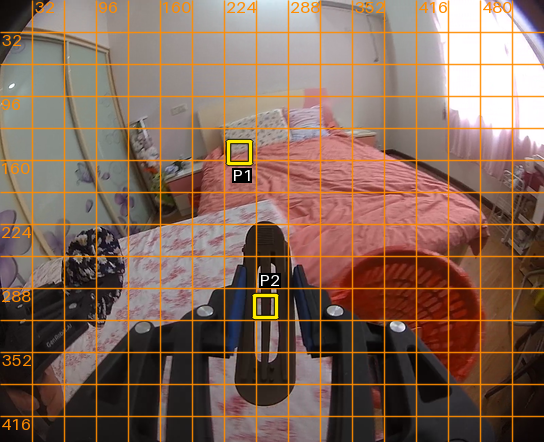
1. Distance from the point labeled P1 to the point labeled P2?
approx. 199.4 cm
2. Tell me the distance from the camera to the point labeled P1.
approx. 194.1 cm
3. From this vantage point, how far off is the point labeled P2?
approx. 10.5 cm
